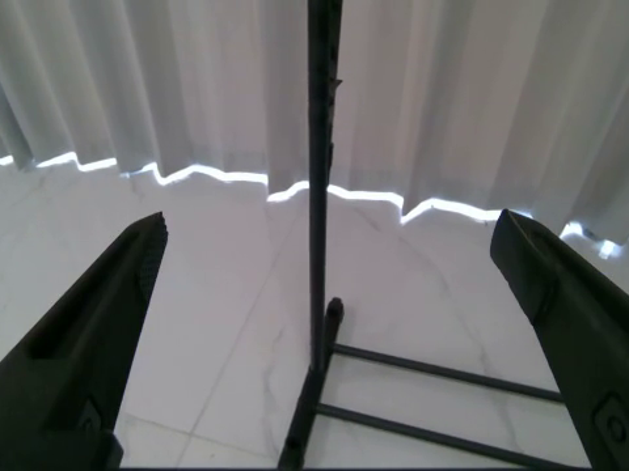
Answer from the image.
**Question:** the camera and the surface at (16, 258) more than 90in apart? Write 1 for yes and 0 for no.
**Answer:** 0

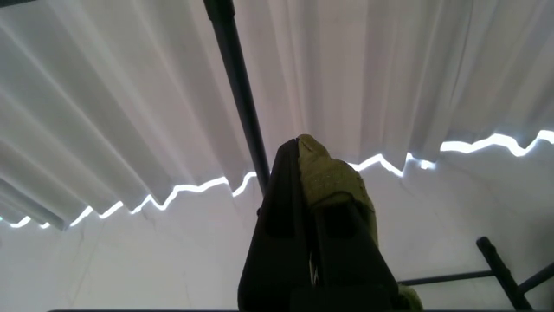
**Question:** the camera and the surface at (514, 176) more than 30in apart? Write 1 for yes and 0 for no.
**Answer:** 1

